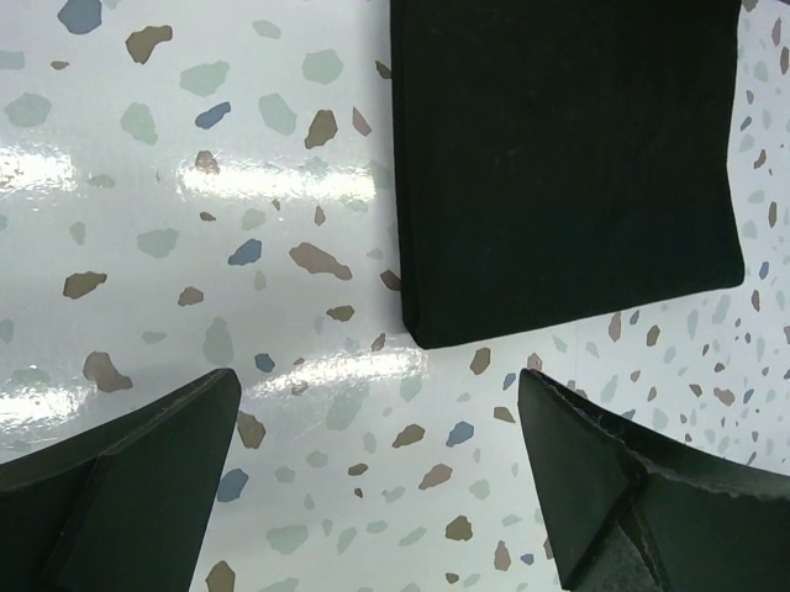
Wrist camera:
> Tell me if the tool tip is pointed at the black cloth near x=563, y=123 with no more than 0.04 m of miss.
No.
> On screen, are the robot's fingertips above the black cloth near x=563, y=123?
No.
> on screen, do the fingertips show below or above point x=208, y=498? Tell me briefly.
In the picture, the fingertips are above point x=208, y=498.
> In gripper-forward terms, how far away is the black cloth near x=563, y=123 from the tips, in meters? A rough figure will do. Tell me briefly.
Approximately 0.17 m.
